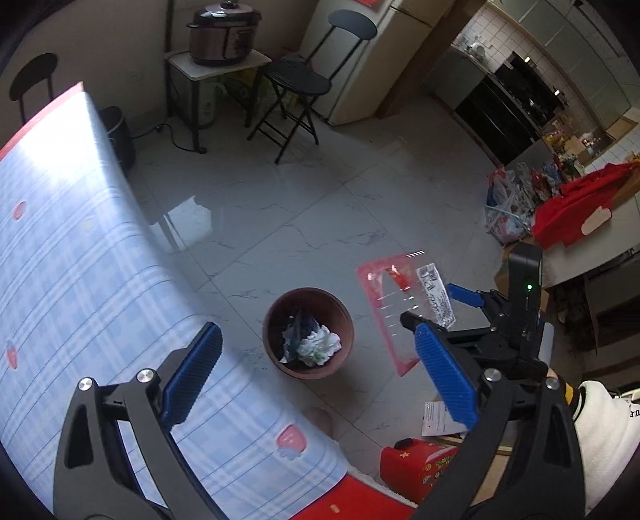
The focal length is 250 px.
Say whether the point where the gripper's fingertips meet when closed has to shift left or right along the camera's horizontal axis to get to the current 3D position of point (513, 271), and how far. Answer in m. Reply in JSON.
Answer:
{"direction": "right", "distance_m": 0.153}

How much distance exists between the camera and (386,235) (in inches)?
47.93

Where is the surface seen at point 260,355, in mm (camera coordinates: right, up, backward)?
(-216, -355, -822)

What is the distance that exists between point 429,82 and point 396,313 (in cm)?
297.1

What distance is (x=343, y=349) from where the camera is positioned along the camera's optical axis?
686 mm

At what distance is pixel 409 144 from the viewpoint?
1637mm

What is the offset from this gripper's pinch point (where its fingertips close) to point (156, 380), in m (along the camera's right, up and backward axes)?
(-0.055, -0.007, 0.069)

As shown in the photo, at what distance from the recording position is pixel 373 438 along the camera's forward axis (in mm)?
823

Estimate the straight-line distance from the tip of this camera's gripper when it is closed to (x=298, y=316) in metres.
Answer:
0.604

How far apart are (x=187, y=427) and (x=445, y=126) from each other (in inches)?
112.48

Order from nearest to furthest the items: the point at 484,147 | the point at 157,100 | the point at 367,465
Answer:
the point at 367,465 < the point at 157,100 < the point at 484,147

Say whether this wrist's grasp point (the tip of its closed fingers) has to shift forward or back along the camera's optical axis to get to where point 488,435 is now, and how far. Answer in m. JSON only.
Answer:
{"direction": "back", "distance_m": 0.091}

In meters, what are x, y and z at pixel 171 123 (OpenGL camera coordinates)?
(-0.807, 0.728, -1.012)

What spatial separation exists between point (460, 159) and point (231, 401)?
2.456 metres

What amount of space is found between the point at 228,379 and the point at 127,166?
1189 millimetres

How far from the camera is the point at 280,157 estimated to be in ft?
3.657

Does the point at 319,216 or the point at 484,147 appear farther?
the point at 484,147

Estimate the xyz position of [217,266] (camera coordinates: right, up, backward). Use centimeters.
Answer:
(-39.1, -3.5, -88.3)

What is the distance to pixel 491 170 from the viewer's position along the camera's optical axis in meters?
2.169

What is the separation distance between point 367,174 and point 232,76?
98.2 centimetres

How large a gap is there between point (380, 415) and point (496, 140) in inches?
117.78

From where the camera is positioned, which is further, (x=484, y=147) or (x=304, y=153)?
(x=484, y=147)

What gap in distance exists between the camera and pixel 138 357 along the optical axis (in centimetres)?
13.0

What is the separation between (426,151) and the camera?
66.98 inches

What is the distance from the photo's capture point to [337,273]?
3.419 feet

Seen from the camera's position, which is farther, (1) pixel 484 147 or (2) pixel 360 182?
(1) pixel 484 147

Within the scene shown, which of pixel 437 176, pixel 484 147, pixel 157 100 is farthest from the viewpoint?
pixel 484 147
